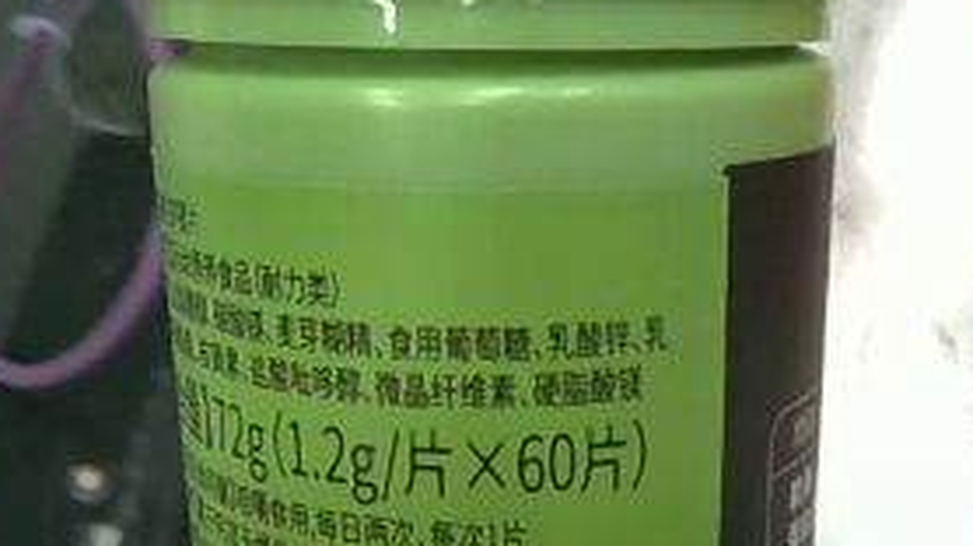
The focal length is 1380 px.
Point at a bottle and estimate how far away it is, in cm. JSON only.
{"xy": [484, 428], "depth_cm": 8.3}
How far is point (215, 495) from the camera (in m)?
0.09
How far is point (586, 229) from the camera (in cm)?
8.0
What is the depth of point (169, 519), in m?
0.42
